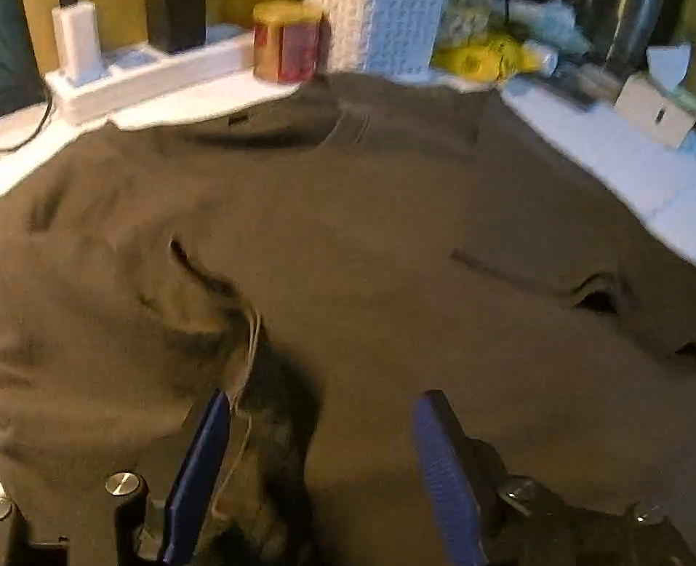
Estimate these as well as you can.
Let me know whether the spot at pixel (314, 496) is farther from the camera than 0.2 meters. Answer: No
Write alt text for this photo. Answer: A robot gripper facing a dark garment laid out on a cluttered white table.
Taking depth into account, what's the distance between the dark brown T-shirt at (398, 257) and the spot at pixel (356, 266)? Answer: Approx. 0.023 meters
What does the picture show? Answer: A dark brown garment is spread over a white surface in front of two blue-padded gripper fingers, with a power strip and assorted items behind it.
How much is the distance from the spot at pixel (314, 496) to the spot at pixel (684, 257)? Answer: Approx. 0.285 meters
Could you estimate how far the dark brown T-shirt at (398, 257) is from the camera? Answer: Approx. 0.219 meters
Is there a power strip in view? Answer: Yes, a white one.
